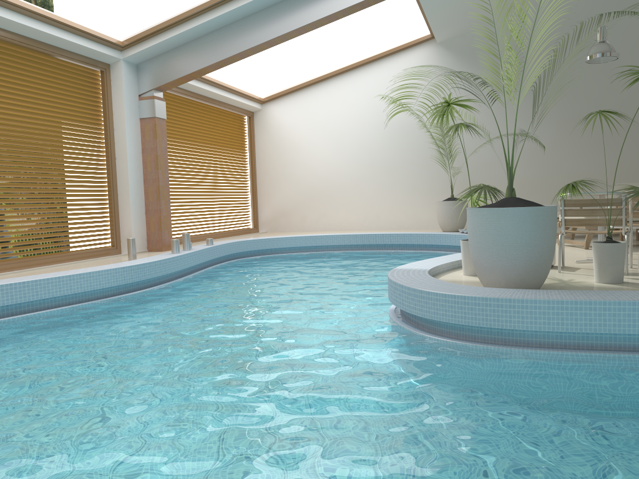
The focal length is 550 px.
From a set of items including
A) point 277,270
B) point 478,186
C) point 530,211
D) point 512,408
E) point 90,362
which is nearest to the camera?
point 512,408

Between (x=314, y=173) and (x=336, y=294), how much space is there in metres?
7.85

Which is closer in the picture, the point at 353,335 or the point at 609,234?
the point at 353,335

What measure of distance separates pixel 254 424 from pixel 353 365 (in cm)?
97

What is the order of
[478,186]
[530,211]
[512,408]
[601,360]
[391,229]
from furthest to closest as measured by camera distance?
[391,229] → [478,186] → [530,211] → [601,360] → [512,408]

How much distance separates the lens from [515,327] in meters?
3.54

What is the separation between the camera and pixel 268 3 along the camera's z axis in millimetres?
8119

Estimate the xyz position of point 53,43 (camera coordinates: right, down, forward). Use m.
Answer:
(-3.64, -2.68, 7.58)

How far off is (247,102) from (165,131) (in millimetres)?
4065

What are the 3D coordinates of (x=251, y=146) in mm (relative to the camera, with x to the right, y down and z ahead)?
(-1680, -2314, 13728)

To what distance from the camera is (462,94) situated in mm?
12206

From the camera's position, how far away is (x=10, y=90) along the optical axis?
7.27m

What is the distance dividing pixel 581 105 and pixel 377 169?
449 centimetres

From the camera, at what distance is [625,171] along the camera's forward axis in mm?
11331

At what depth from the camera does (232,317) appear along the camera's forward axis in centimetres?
488

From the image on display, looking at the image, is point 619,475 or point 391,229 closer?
point 619,475

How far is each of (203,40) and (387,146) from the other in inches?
216

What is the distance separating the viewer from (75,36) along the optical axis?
7713mm

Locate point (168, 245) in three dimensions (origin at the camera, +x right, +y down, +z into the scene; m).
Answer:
(-2.53, 0.10, 9.26)

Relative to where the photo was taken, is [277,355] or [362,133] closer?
[277,355]

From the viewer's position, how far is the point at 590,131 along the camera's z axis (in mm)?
11477

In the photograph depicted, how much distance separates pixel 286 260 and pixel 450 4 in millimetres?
5568

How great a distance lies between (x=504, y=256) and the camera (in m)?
4.00
